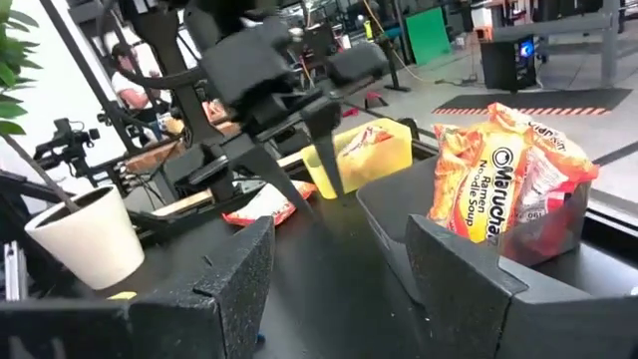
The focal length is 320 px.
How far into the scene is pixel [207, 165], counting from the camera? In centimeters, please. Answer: I'd estimate 25 centimeters.
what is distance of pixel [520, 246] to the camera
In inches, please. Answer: 12 inches from the camera.
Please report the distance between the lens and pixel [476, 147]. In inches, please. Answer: Close to 13 inches.
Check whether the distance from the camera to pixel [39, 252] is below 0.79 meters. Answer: yes
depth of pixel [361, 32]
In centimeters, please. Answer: 465 centimeters or so.
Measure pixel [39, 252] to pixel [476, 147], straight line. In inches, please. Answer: That's roughly 29 inches.
